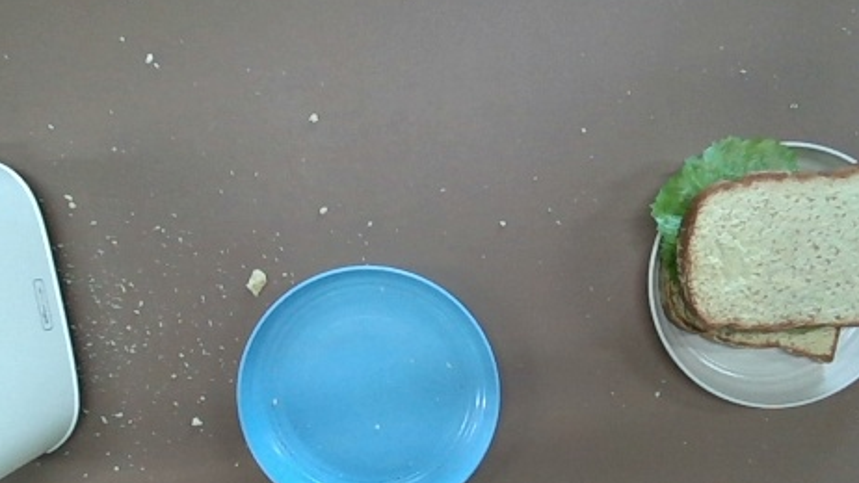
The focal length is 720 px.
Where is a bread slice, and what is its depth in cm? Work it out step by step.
Location: (778, 255)
Edges: (777, 173), (786, 329)
Apparent span = √((786 - 777)² + (329 - 173)²) = 156 px
True span ≈ 10.9 cm
Distance from the camera = focal length × true span / apparent span = 720 × 10.9 / 156 = 50.3 cm
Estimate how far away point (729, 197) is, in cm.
49.1
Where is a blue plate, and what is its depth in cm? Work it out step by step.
Location: (369, 372)
Edges: (238, 393), (499, 393)
Apparent span = 499 - 238 = 261 px
True span ≈ 19.8 cm
Distance from the camera = focal length × true span / apparent span = 720 × 19.8 / 261 = 54.6 cm
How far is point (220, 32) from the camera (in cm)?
53.7
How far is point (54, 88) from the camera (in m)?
0.542
